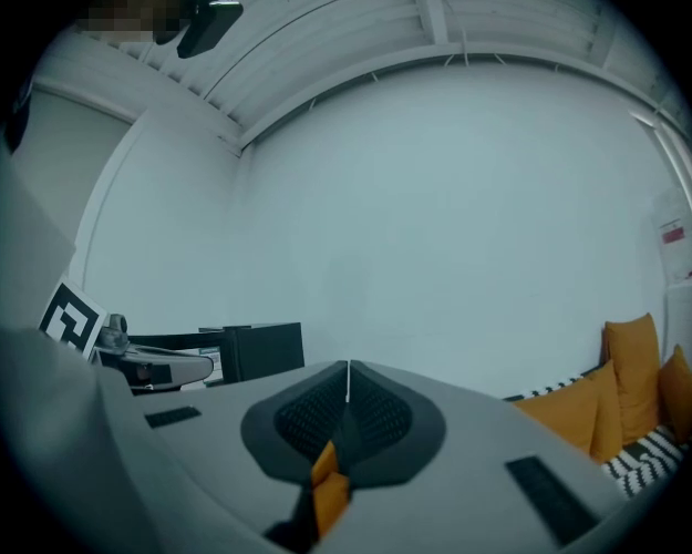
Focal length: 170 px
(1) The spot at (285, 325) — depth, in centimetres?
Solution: about 71.2cm
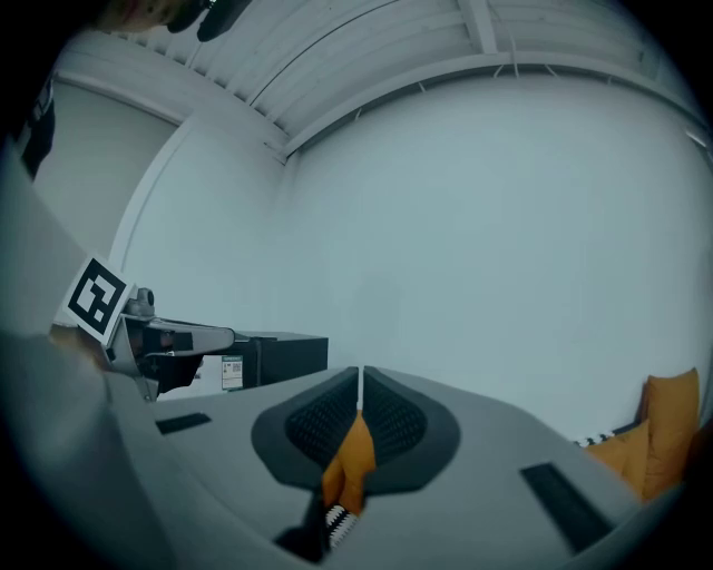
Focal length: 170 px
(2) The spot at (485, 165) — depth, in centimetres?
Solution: about 53.5cm
